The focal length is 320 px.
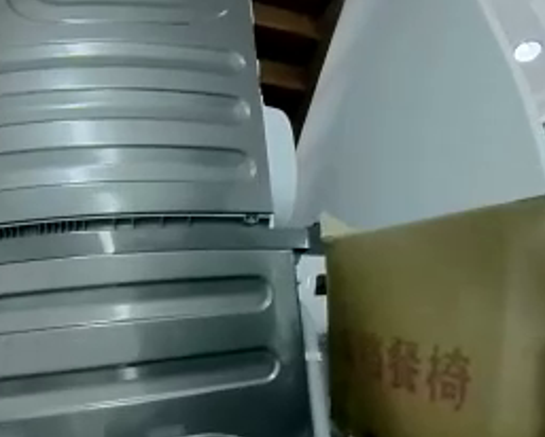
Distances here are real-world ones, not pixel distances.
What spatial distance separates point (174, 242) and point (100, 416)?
22.0cm

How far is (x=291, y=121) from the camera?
195.1 cm

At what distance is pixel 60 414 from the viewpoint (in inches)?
10.17

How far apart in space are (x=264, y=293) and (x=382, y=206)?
3.732 ft

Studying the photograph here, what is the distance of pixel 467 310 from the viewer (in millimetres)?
384

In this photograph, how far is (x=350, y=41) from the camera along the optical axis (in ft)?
5.580

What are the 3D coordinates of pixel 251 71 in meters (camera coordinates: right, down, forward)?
(-0.033, -0.235, 0.524)

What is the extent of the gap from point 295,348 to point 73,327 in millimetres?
274

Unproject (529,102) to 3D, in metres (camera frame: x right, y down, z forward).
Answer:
(0.769, -0.415, 0.879)

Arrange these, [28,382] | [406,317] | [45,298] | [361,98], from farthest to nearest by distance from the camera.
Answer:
[361,98] → [406,317] → [45,298] → [28,382]

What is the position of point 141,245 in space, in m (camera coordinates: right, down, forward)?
(-0.156, 0.026, 0.373)

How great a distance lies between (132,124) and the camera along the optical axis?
0.426 meters

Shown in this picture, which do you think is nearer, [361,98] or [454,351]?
[454,351]

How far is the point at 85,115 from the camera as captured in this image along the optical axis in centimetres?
41.5

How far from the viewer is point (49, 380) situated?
0.280 metres

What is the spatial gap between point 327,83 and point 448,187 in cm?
100.6

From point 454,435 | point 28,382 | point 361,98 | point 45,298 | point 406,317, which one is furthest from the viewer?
point 361,98

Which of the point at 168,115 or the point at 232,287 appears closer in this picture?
the point at 232,287

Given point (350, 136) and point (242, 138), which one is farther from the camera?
point (350, 136)

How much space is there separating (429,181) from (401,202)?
158 mm

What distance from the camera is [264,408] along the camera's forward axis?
34.3cm

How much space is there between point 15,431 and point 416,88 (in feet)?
5.033

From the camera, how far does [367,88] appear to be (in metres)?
1.570
